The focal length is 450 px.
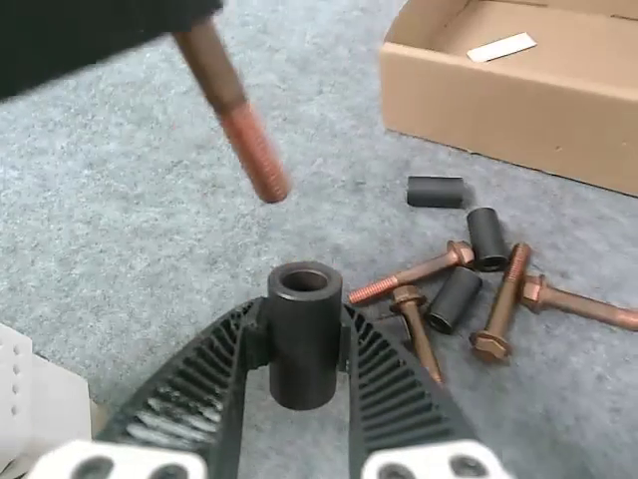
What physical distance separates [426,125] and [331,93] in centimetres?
9.7

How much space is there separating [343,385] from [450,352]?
5.9cm

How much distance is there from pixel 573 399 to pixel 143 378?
0.224 meters

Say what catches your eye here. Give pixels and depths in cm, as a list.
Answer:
- black sleeve (302, 345): 12.2 cm

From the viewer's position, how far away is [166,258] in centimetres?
29.5

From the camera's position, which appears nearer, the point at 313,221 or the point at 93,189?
the point at 313,221

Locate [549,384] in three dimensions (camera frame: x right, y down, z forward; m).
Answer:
(0.109, 0.071, 0.222)

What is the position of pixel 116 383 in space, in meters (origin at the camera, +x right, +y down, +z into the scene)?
(-0.119, 0.080, 0.253)

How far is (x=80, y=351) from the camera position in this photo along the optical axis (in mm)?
267

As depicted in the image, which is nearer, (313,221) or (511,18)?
(313,221)

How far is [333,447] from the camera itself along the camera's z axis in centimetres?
22.0

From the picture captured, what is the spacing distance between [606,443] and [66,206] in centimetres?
36.6

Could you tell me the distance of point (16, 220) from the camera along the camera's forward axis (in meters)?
0.335

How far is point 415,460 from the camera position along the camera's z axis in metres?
0.073

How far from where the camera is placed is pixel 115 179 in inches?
13.54

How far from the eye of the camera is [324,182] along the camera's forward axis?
31.4cm

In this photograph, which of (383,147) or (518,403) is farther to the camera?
(383,147)

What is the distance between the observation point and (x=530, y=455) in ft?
0.678
